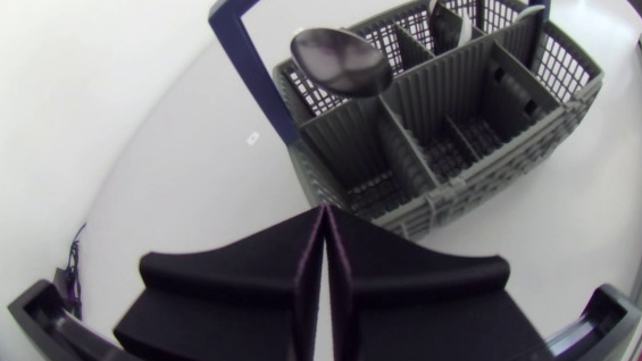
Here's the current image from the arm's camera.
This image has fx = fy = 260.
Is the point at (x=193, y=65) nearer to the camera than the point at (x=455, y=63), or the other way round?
I'd say the point at (x=455, y=63).
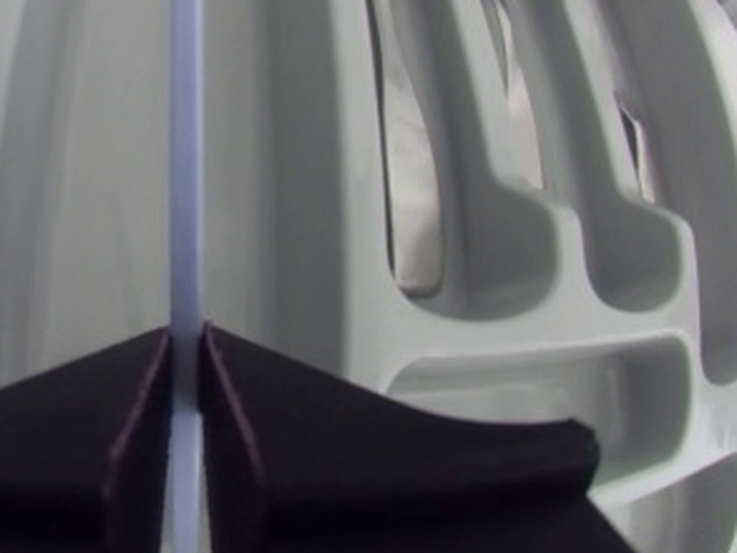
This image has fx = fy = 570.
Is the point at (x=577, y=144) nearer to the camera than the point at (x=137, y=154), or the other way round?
I'd say the point at (x=137, y=154).
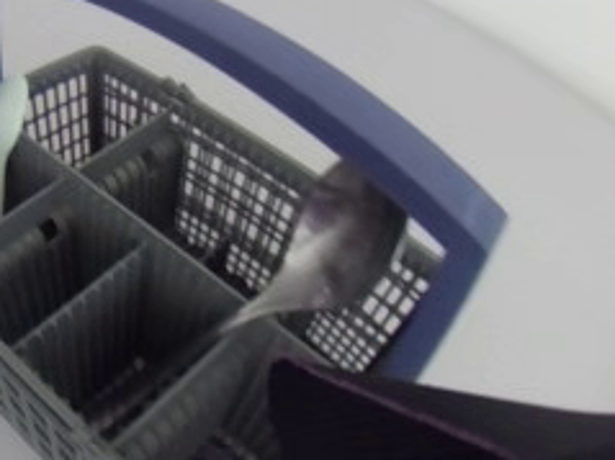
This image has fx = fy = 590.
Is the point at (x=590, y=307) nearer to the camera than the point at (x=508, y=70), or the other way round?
I'd say the point at (x=590, y=307).
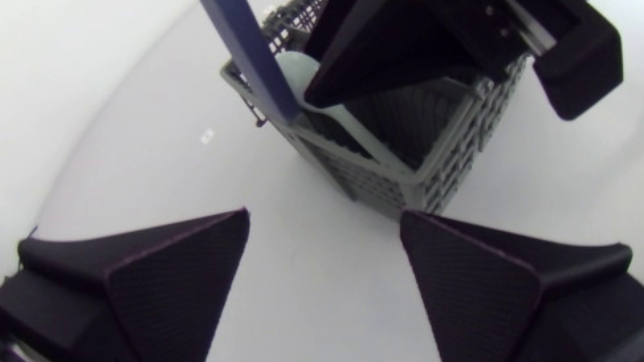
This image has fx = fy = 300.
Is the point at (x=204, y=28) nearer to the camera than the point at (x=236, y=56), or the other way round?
I'd say the point at (x=236, y=56).
